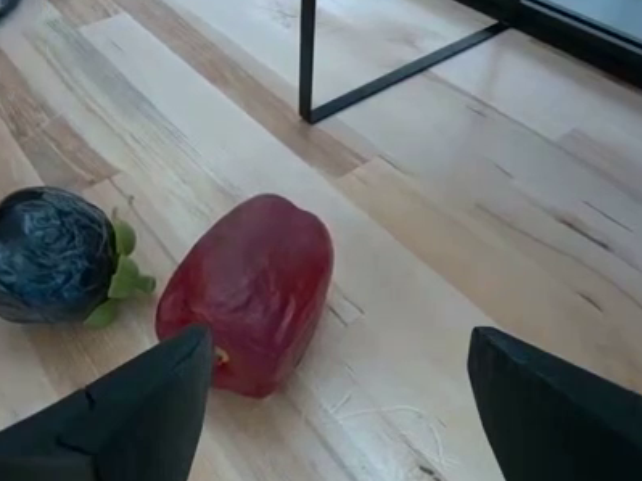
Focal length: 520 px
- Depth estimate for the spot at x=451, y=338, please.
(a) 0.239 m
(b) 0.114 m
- a
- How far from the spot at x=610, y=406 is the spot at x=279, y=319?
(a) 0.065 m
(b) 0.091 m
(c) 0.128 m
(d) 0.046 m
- c
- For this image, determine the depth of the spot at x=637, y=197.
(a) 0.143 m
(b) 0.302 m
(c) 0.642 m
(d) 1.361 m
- b
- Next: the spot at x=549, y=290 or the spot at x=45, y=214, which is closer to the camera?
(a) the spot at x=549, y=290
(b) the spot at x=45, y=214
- b
